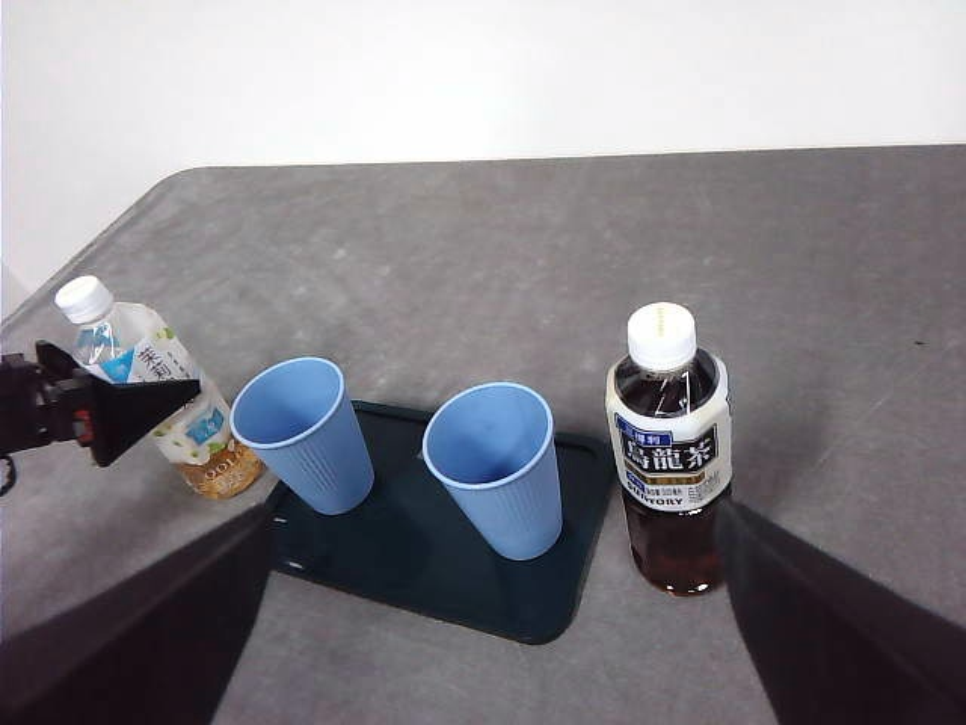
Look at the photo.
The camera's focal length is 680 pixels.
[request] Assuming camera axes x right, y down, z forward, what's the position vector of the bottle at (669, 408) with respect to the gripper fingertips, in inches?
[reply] [3.2, -0.3, 7.8]
